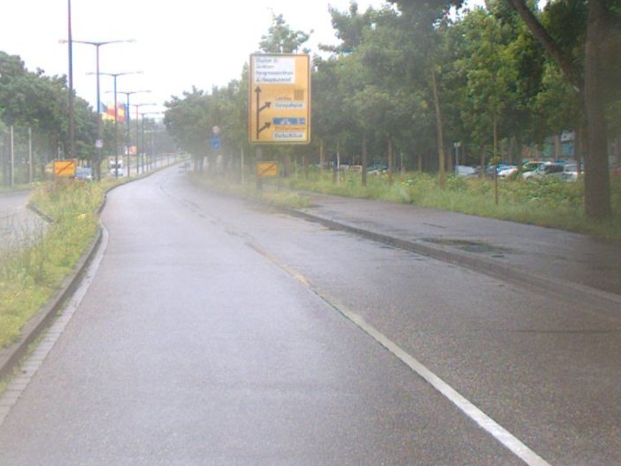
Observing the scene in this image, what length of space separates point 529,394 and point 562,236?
1793 centimetres

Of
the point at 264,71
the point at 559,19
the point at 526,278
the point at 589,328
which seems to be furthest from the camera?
the point at 264,71

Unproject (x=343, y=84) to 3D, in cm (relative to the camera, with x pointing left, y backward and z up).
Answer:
(-140, -6016, 602)

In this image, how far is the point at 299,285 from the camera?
1856 cm

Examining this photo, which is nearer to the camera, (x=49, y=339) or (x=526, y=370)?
(x=526, y=370)

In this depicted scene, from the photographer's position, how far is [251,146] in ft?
228

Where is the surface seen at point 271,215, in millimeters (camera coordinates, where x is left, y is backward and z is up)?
(1818, -64784, 752)

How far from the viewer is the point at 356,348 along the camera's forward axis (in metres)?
12.3

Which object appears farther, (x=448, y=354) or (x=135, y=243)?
(x=135, y=243)

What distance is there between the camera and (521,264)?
21.0 m

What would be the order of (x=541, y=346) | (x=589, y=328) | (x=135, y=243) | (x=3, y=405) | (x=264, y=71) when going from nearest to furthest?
(x=3, y=405) < (x=541, y=346) < (x=589, y=328) < (x=135, y=243) < (x=264, y=71)

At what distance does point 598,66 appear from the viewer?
2950 cm

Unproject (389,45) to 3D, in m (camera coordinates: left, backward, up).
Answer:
(-2.88, -51.94, 6.54)

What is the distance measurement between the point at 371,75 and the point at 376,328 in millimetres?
46688

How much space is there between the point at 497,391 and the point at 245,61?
2370 inches

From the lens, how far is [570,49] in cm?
3373

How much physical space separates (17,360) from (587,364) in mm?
4624

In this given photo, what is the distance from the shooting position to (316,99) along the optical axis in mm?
71750

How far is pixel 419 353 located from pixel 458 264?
11.3m

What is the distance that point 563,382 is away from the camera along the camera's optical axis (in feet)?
34.9

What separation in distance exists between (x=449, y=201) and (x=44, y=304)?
32.5 m

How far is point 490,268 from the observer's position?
21.9 meters

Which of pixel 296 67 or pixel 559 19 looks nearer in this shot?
pixel 559 19
